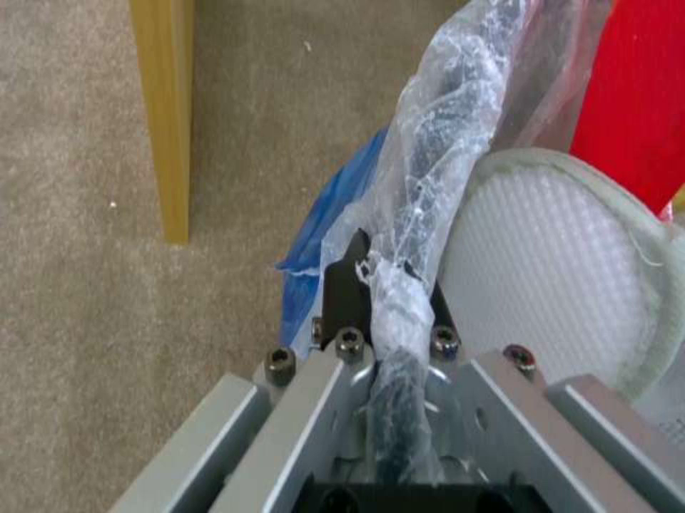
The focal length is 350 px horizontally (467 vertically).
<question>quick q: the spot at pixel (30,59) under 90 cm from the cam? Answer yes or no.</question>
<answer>Yes</answer>
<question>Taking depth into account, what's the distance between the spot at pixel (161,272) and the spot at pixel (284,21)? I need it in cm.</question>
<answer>39.5 cm</answer>
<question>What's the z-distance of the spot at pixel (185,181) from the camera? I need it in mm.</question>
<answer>356 mm</answer>
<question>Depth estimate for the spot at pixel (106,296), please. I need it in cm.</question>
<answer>35.8 cm</answer>
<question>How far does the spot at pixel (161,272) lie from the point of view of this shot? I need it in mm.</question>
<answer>384 mm</answer>
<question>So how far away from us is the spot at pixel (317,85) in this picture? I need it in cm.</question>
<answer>56.3 cm</answer>
